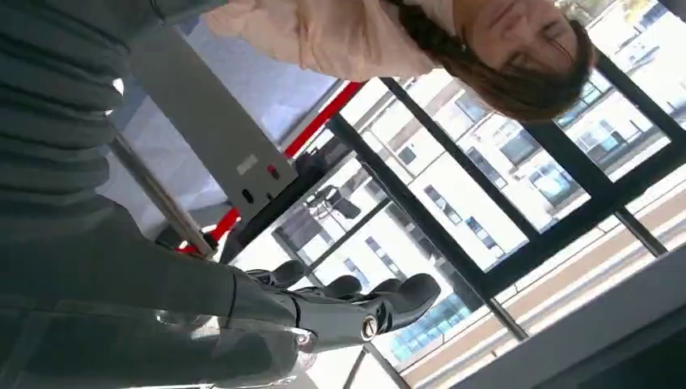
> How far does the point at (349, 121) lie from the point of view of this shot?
~11.3 feet.
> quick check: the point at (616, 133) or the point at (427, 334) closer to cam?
The point at (616, 133).
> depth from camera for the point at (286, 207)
~3.0 feet.
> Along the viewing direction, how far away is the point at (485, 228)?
~10.1 feet.
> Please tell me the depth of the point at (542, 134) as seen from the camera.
~9.0 feet.
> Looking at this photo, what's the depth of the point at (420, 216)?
~10.6 feet.
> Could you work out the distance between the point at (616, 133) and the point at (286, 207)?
~9.2 feet.
